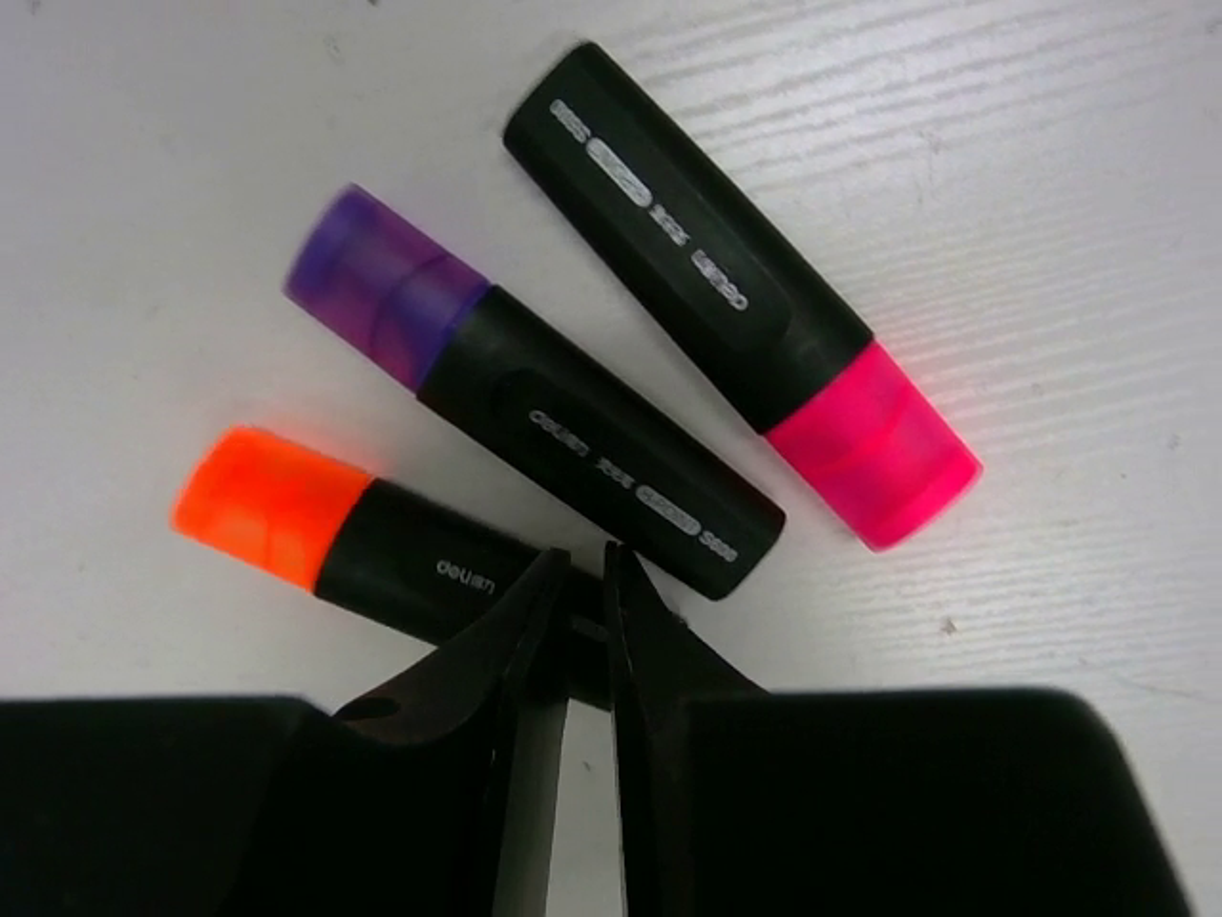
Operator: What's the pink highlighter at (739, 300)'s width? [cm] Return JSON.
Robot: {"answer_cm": 3}
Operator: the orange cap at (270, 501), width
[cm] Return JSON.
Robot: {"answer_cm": 3}
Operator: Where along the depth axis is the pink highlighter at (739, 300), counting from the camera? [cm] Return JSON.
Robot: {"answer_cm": 13}
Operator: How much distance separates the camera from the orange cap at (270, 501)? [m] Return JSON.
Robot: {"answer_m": 0.15}
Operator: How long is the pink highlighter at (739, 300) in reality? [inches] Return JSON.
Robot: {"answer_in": 4}
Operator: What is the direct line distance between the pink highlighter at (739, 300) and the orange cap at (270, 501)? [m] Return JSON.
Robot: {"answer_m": 0.10}
